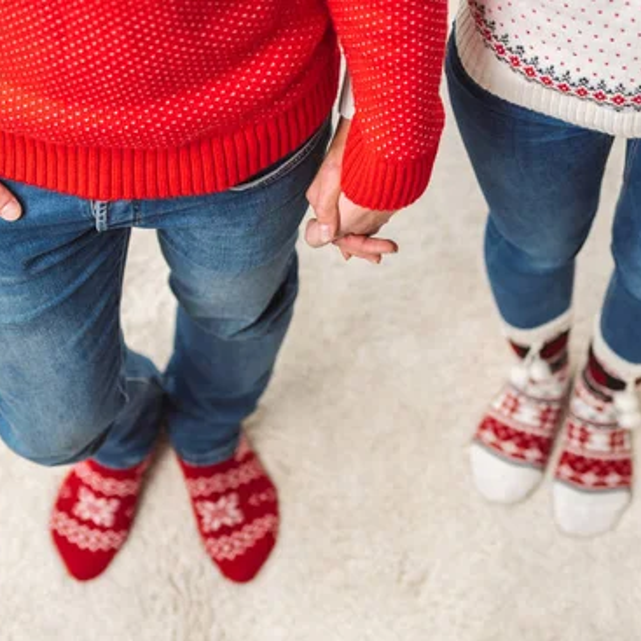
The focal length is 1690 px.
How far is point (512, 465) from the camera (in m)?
2.19
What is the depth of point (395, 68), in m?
1.49
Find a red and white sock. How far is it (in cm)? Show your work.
Location: (598, 444)
Opposite edges: (582, 535), (599, 330)
Apparent size = sqrt((599 - 582)**2 + (535 - 330)**2) = 206 px
Actual size ~ 26.5 cm
Depth = focal length * actual size / apparent size = 1690 * 26.5 / 206 = 217.4 cm
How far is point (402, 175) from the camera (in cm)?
155.3
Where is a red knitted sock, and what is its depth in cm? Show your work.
Location: (234, 512)
Opposite edges: (226, 461), (247, 580)
Apparent size = sqrt((247 - 226)**2 + (580 - 461)**2) = 121 px
Actual size ~ 15.5 cm
Depth = focal length * actual size / apparent size = 1690 * 15.5 / 121 = 216.5 cm
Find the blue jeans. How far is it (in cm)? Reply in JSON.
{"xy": [81, 329], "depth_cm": 170.3}
